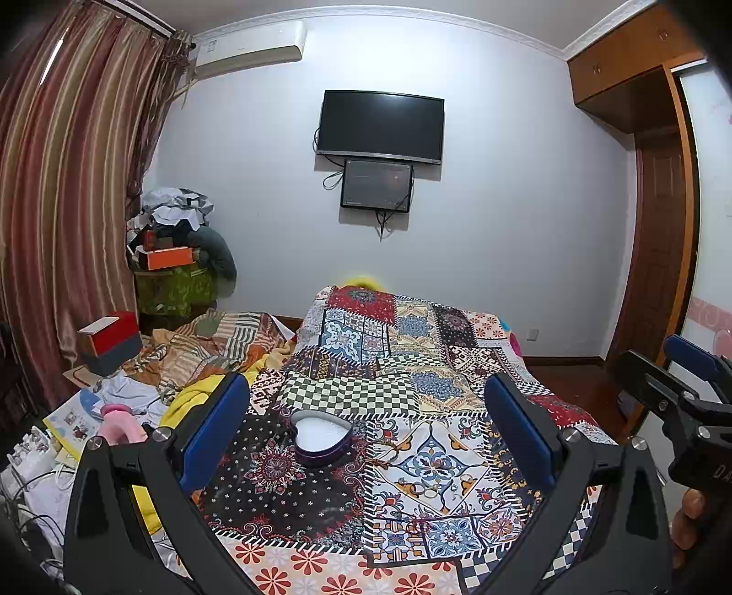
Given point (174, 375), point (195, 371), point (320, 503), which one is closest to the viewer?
point (320, 503)

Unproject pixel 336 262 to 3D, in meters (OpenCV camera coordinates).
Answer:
(-0.186, -0.197, 1.724)

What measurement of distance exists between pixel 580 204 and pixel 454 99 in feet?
3.74

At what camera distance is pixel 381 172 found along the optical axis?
58.52 inches

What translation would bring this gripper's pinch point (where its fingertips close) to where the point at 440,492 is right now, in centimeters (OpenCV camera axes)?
(10.2, 23.9, 17.9)

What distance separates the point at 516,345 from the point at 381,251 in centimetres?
98.7

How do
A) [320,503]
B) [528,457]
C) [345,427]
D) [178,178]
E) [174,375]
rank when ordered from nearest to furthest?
[528,457] < [320,503] < [345,427] < [174,375] < [178,178]

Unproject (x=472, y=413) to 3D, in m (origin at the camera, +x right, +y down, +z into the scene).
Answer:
(0.192, 0.216, 0.453)

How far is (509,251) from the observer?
163.6 cm

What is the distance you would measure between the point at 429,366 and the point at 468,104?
5.335ft

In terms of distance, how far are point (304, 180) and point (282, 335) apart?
0.98m

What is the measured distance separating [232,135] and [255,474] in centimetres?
192.9

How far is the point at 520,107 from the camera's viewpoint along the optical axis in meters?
1.36

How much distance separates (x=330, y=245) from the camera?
5.552ft

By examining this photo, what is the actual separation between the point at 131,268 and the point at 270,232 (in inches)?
37.40

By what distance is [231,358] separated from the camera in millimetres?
944

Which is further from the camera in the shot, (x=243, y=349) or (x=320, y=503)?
(x=243, y=349)

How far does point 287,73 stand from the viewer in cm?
138.5

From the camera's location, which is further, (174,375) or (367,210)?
(367,210)

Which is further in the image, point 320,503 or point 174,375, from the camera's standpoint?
point 174,375

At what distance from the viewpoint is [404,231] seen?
1.65m

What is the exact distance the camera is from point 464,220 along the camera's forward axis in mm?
1602

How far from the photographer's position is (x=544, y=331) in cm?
177.6

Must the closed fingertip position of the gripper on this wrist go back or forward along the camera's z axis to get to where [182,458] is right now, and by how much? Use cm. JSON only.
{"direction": "back", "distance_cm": 7.4}

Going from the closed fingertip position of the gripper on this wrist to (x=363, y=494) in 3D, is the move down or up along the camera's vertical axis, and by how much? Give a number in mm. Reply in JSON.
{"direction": "down", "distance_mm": 228}

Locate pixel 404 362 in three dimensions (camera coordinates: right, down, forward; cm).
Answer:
(9.9, 18.0, 72.7)

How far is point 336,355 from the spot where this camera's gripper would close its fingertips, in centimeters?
63.1
